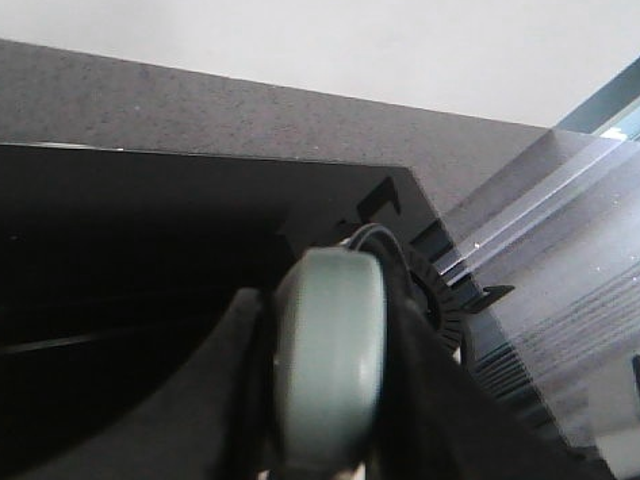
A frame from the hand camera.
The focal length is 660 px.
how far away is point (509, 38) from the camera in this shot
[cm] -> 77.5 cm
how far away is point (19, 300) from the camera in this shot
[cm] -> 38.5 cm
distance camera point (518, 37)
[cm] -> 78.0 cm
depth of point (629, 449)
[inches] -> 11.9 in
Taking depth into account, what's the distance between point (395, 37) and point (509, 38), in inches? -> 6.8 in
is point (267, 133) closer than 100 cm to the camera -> Yes
